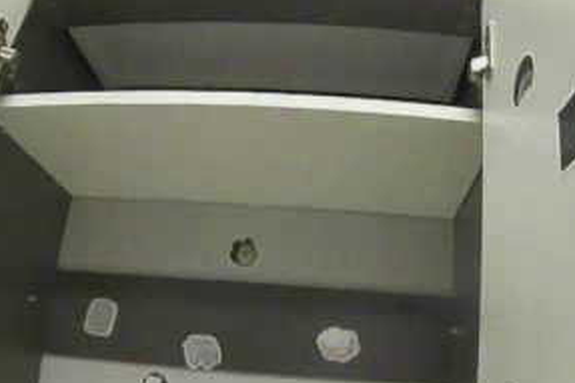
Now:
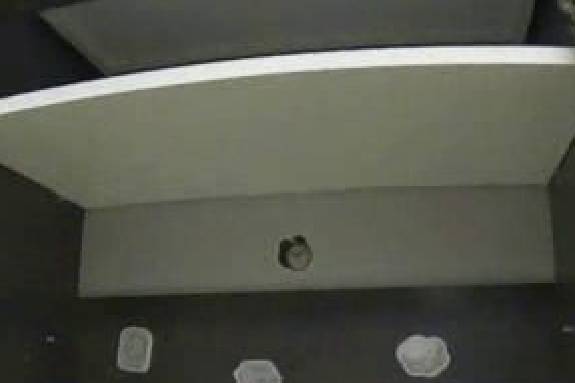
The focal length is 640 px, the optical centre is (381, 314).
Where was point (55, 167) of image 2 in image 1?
[61, 158]
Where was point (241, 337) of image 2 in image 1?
[191, 316]
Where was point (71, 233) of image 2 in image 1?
[60, 215]
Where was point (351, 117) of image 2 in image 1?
[306, 145]
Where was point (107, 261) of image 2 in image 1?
[84, 242]
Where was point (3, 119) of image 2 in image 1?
[34, 110]
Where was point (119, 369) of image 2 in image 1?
[84, 333]
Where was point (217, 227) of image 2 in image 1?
[181, 225]
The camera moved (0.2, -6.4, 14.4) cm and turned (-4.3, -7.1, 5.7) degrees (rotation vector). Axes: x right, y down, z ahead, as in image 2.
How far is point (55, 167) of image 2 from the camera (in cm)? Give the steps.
Match in image 1: (61, 158)
Lens distortion: too large to triangulate
Depth by eye ≈ 51.1 cm
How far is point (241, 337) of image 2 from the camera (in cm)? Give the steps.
Match in image 1: (191, 316)
Lens distortion: too large to triangulate
Depth by eye ≈ 64.6 cm
